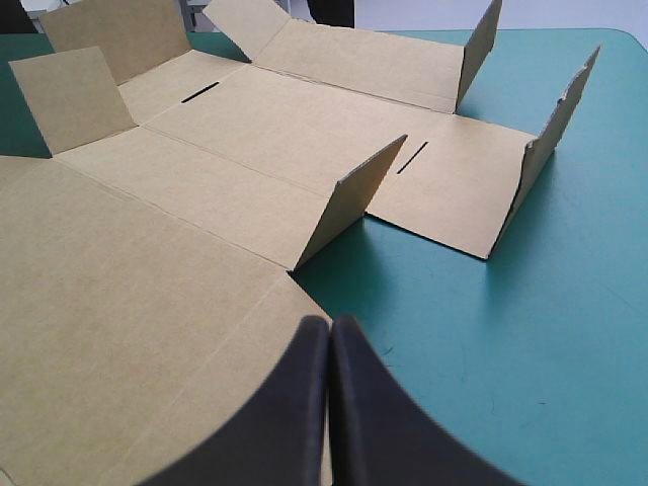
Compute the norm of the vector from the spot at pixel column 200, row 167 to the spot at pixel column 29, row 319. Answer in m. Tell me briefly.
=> Straight line: 0.190 m.
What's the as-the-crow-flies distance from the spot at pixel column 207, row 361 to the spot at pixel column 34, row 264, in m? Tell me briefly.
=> Roughly 0.164 m in a straight line.
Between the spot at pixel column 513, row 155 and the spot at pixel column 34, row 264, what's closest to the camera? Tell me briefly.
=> The spot at pixel column 34, row 264, I think.
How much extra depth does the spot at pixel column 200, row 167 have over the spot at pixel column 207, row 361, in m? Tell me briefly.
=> 0.157 m more distance.
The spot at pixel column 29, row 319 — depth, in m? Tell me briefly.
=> The depth is 0.330 m.
